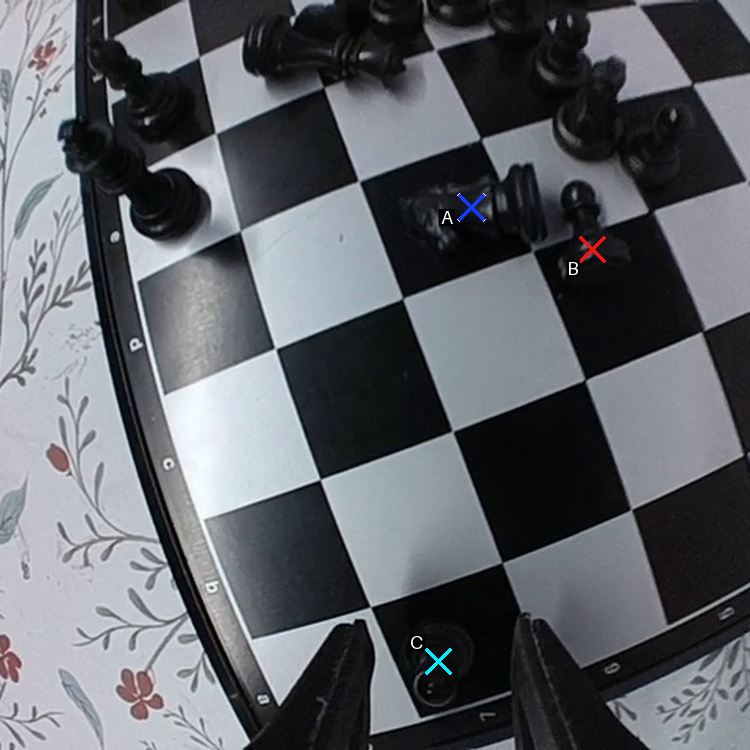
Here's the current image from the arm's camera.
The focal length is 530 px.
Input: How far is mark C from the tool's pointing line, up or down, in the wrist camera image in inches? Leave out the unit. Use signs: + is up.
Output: -0.6
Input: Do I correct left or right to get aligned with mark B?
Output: right
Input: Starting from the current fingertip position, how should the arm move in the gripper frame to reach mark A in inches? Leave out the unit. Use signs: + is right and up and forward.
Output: +0.3, +2.8, +2.0
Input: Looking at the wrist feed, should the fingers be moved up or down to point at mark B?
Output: up
